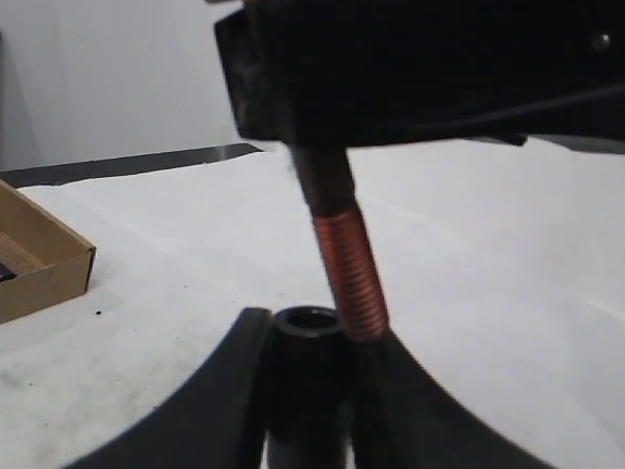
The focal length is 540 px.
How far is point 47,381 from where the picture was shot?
335 millimetres

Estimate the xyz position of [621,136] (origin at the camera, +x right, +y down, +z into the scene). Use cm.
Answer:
(5.3, -1.7, 9.3)

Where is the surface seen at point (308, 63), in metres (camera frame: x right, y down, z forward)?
(-0.001, -0.024, 0.076)

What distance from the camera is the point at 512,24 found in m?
0.08

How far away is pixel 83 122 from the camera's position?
1.10 metres

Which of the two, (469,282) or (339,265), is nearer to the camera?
(339,265)

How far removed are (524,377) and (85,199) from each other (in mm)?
458

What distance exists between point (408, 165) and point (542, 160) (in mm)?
172

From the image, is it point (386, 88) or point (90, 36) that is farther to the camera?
point (90, 36)

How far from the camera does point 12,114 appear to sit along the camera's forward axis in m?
1.25

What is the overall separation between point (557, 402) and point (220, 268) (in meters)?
0.31

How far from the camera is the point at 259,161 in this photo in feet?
2.69

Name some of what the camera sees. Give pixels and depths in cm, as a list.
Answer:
- copper-threaded bolt (349, 274): 9.6 cm
- black sleeve (304, 404): 10.7 cm

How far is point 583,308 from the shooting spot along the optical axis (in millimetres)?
618

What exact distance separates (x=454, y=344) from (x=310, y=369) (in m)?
0.41

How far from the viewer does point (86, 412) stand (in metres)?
0.32

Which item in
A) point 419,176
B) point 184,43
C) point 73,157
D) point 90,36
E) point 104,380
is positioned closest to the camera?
point 104,380

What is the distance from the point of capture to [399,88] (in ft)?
0.26
